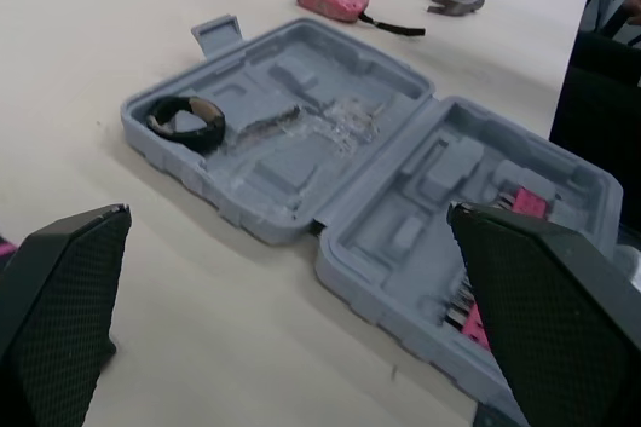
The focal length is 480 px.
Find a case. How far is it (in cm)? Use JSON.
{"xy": [340, 148], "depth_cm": 28.9}
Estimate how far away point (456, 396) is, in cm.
19.1
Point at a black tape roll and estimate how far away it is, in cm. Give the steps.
Pixel: (204, 139)
Edges: (152, 105), (222, 135)
Size in the image = √((222 − 152)² + (135 − 105)²) = 76 px
Physical size ≈ 4.3 cm
Depth = focal length × physical size / size in the image = 480 × 4.3 / 76 = 27.2 cm
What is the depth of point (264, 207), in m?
0.243
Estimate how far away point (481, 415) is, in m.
0.185
